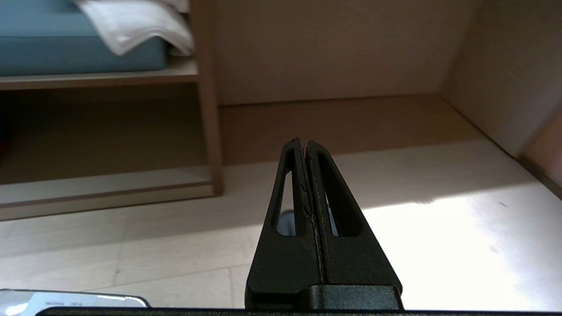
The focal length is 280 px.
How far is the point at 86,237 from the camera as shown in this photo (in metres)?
0.790

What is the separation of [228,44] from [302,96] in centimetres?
42.3

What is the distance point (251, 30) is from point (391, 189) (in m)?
0.803

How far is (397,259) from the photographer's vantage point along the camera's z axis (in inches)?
31.81

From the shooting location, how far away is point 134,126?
1.038m

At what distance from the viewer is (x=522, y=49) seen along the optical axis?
1.087 m

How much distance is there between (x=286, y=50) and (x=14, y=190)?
1.028 m

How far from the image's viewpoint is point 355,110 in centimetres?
135.0

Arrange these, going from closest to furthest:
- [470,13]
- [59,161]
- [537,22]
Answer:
1. [59,161]
2. [537,22]
3. [470,13]

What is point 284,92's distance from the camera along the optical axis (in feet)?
4.377

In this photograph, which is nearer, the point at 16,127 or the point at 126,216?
the point at 126,216

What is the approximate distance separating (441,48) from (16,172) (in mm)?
1732

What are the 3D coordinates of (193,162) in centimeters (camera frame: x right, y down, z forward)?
(-29.2, 1.6, 92.9)

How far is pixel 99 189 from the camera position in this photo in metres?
0.824

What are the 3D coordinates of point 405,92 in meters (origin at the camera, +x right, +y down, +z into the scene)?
(0.639, -0.341, 1.477)

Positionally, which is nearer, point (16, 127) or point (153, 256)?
point (153, 256)

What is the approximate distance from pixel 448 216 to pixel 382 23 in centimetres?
81.9

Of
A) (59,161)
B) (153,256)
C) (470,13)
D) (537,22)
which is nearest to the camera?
(153,256)

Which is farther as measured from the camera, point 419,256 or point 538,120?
point 538,120

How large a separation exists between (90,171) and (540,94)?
5.200 ft

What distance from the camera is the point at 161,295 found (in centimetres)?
69.5

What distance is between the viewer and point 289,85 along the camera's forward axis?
4.306 feet

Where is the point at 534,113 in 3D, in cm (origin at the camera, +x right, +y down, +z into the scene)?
(95.4, -16.8, 107.2)
